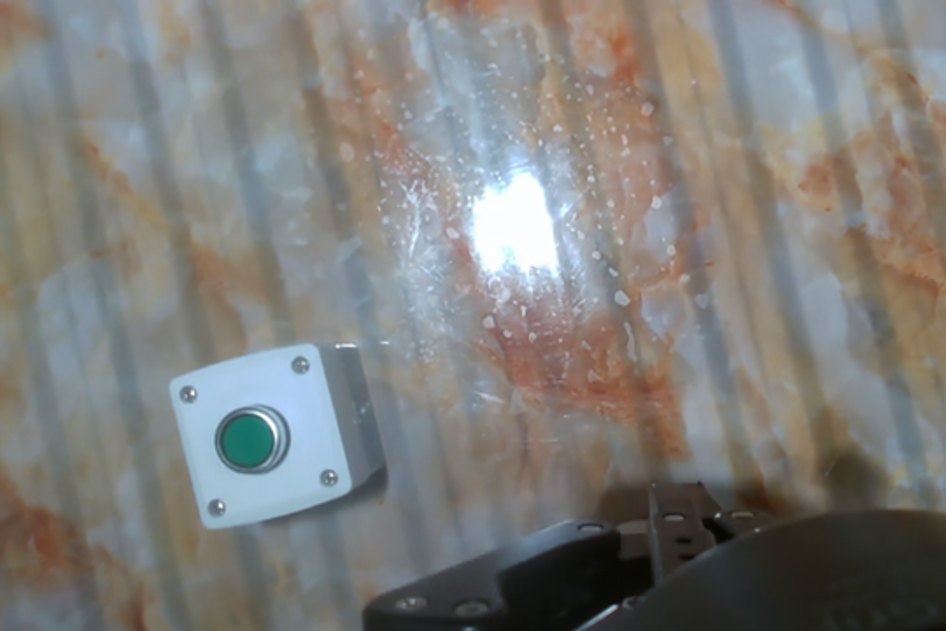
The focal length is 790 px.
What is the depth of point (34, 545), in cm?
43.4
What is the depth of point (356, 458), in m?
0.378
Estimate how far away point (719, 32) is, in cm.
43.8
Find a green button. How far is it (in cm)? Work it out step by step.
Pixel: (246, 440)
Opposite edges: (219, 441), (275, 441)
Span in pixels = 275 - 219 = 56 px
Real span: about 2.4 cm
Distance from the camera = focal length * real span / span in pixels = 790 * 2.4 / 56 = 33.9 cm
